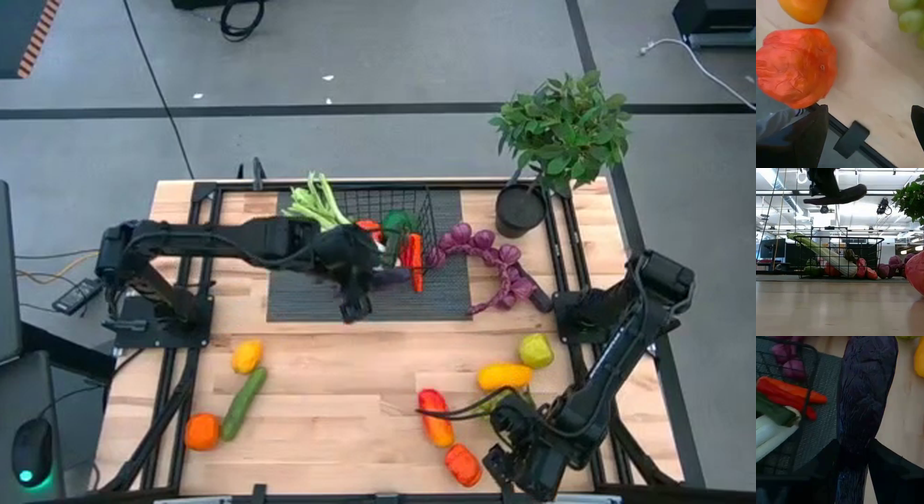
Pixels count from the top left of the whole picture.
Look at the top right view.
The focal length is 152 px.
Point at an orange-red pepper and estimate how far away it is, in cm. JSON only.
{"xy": [796, 65], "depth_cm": 12.1}
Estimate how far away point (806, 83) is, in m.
0.126
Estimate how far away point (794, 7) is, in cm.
12.9
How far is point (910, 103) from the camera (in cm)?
17.2
